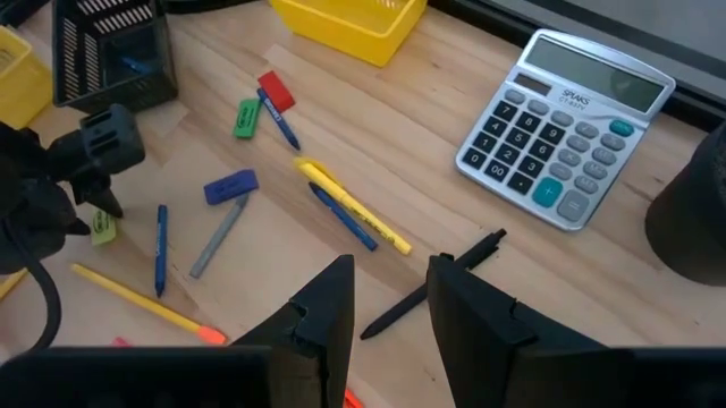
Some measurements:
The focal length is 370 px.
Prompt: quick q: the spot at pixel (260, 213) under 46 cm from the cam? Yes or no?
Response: yes

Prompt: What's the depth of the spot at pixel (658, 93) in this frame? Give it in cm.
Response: approximately 29.2 cm

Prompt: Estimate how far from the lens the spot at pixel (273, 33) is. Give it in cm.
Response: approximately 42.2 cm

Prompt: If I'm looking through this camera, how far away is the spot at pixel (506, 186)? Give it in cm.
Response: approximately 31.1 cm

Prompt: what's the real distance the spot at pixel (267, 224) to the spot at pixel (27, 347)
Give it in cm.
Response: approximately 23.8 cm

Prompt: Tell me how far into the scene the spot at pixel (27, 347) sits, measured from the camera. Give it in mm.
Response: approximately 327 mm

